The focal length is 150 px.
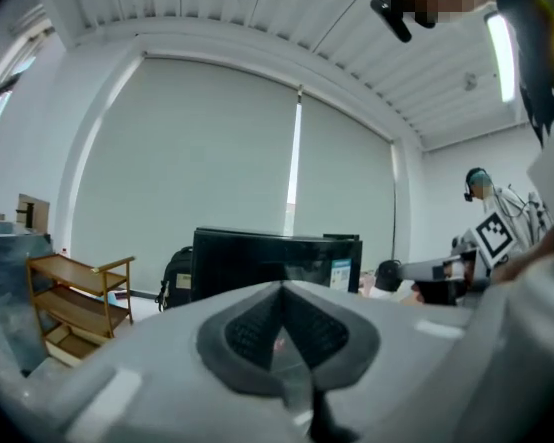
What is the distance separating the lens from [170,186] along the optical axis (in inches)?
38.72

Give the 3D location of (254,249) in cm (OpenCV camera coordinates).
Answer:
(-4.1, 5.2, 27.4)

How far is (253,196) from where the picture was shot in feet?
4.082

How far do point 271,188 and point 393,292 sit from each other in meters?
2.016

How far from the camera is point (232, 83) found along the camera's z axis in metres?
1.160

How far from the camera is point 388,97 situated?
157.5 centimetres

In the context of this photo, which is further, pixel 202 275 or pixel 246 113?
pixel 246 113

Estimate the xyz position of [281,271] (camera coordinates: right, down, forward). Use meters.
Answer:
(0.009, 0.100, 0.295)

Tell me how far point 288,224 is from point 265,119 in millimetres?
1054

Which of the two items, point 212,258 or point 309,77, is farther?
point 309,77

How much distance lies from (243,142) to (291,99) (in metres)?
0.858

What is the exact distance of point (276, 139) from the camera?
132.8 centimetres

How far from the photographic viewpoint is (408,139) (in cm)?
216.7

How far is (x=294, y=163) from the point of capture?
4.554 feet

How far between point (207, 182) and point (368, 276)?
6.538 feet

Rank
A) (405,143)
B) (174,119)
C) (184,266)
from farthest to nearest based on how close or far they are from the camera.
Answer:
1. (405,143)
2. (174,119)
3. (184,266)

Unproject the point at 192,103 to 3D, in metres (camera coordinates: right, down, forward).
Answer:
(-0.769, -1.053, 1.020)

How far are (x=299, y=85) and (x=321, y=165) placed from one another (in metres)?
1.051

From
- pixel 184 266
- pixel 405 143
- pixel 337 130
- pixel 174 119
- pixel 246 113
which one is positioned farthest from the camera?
pixel 405 143

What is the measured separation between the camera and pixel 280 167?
52.84 inches

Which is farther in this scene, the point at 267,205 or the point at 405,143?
the point at 405,143

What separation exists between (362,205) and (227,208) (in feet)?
5.263

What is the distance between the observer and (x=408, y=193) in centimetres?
201.1
